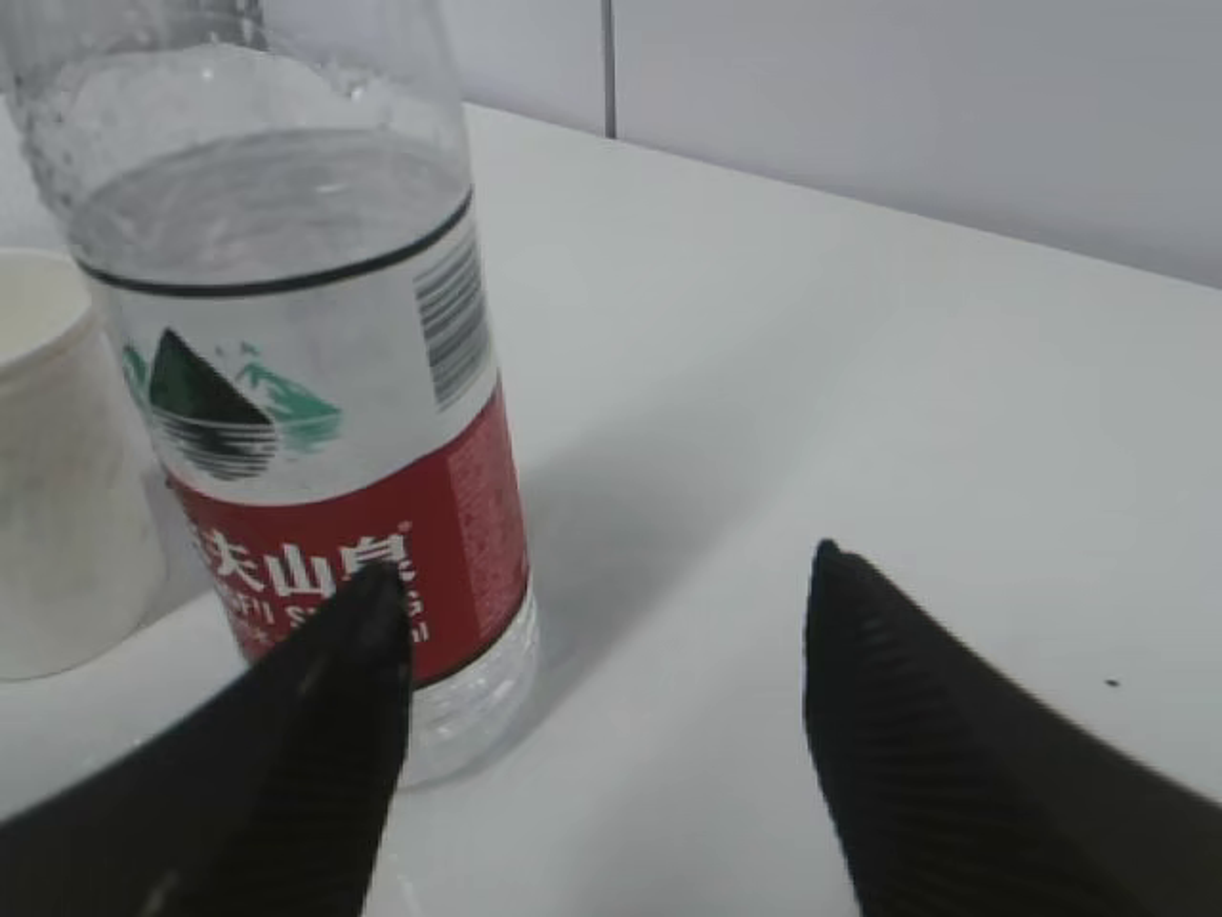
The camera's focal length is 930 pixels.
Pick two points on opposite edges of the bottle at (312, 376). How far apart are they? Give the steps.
Real size: about 5.6 cm
Opposite edges: (138, 403), (493, 350)
Apparent size = sqrt((493 - 138)^2 + (403 - 350)^2) = 359 px
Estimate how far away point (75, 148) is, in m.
0.124
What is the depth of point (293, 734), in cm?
8.0
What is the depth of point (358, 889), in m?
0.099
